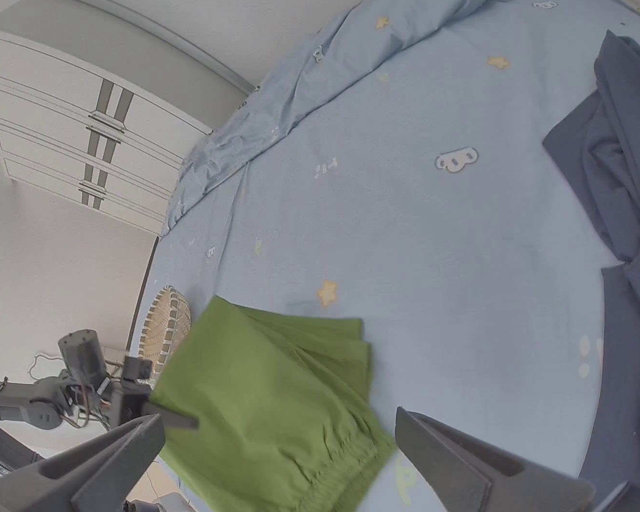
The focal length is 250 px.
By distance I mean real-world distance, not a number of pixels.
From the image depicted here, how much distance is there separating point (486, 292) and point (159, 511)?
67.9cm

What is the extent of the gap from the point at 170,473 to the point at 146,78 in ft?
5.44

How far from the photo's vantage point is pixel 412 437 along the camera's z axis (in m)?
0.07

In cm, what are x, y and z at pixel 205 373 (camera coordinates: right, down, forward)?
(-13.4, 13.8, 25.6)

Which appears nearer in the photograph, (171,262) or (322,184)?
(322,184)

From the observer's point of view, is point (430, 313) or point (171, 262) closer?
point (430, 313)

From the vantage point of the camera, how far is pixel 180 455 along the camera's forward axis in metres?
0.20

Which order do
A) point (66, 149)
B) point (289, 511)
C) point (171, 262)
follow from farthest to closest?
point (66, 149) → point (171, 262) → point (289, 511)

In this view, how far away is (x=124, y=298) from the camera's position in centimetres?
263.6

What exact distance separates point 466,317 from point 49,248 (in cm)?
375.4

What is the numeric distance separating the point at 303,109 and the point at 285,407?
0.63 metres

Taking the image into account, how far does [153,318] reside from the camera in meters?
0.65

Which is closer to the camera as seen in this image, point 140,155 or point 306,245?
point 306,245

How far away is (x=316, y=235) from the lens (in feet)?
1.32

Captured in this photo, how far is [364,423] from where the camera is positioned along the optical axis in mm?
218

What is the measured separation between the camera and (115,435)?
50 millimetres

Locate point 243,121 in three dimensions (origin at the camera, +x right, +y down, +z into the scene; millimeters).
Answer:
(-238, -458, 781)

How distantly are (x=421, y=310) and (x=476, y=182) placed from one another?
15.7 cm

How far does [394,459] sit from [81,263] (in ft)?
11.92

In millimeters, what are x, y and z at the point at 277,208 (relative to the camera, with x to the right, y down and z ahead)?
(-85, -99, 513)

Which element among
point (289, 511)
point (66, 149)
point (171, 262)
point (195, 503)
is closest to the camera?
point (289, 511)

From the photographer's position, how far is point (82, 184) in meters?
1.49

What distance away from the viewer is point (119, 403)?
0.19 metres
